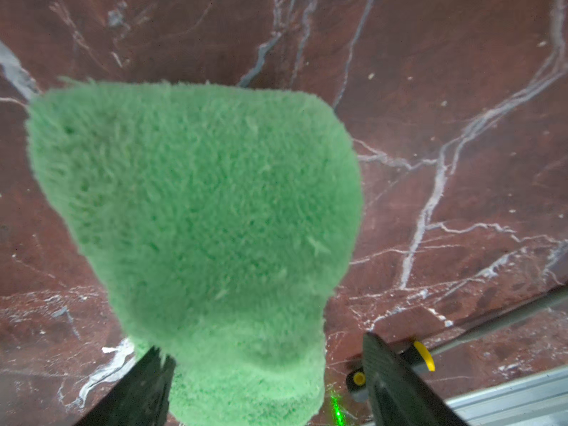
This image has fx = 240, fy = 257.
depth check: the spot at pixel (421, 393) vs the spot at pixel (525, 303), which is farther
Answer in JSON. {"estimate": "spot at pixel (525, 303)"}
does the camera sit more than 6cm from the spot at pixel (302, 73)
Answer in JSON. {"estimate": true}
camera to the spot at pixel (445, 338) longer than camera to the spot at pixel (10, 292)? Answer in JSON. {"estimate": true}
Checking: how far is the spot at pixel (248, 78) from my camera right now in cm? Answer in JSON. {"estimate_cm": 9.3}
